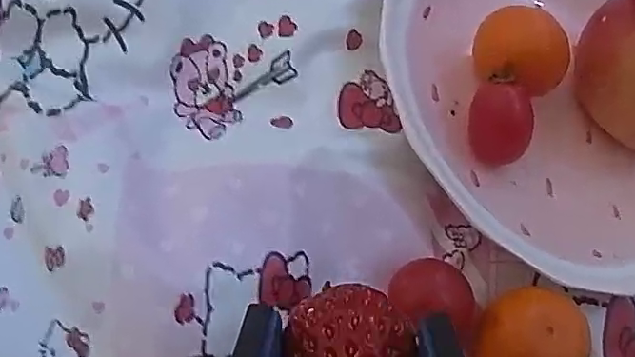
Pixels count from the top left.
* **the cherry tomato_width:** 1.1 inches
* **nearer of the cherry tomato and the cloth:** the cloth
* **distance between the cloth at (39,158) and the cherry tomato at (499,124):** 6.9 inches
